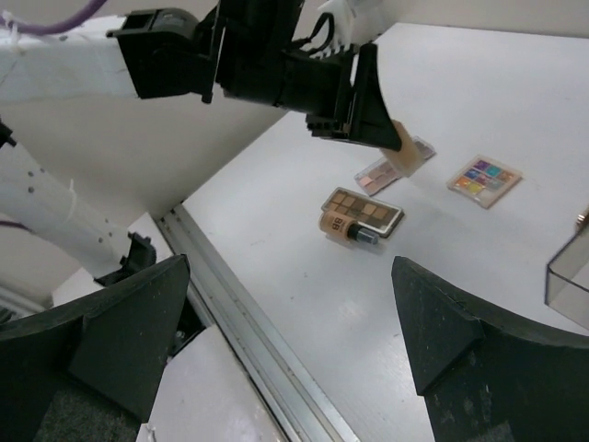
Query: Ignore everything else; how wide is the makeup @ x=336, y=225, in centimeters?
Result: 3.2 cm.
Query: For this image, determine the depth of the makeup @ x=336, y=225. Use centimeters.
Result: 53.3 cm.
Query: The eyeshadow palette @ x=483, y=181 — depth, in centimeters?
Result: 50.6 cm.
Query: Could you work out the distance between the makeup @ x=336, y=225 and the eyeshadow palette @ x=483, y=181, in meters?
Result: 0.216 m.
